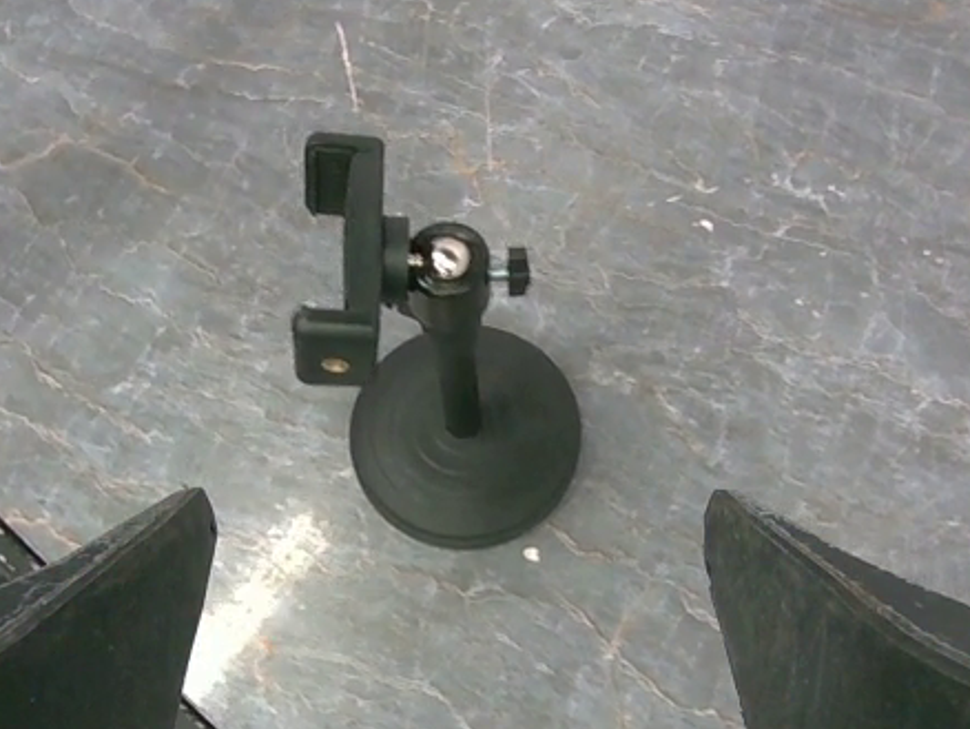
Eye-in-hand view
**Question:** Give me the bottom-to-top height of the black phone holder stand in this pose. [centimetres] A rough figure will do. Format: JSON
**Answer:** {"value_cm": 19}

